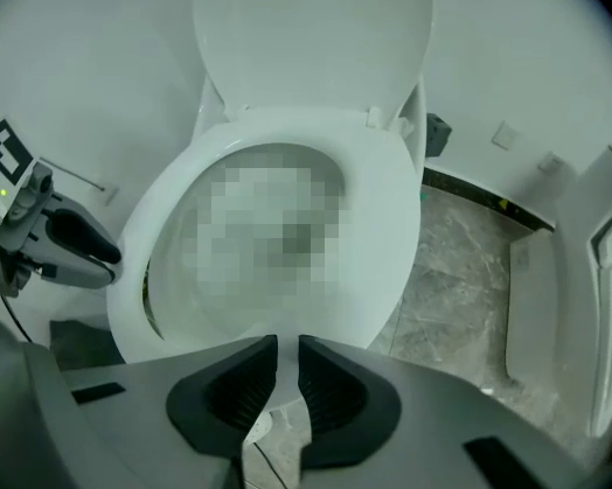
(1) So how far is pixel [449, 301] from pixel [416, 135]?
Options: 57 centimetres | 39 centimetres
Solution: 57 centimetres
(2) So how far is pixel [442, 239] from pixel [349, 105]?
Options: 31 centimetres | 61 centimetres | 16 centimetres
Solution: 61 centimetres
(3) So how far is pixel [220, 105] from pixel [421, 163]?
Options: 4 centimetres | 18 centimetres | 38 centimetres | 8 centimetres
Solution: 38 centimetres
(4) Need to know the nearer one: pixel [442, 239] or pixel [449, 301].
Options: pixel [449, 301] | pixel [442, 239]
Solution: pixel [449, 301]
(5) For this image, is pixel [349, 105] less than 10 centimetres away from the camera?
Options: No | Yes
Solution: No
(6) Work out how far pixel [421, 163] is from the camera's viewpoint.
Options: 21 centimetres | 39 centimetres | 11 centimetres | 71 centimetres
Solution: 21 centimetres
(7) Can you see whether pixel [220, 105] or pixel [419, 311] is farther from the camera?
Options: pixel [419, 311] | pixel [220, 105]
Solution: pixel [419, 311]
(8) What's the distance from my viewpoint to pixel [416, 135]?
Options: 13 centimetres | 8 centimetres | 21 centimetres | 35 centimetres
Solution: 21 centimetres
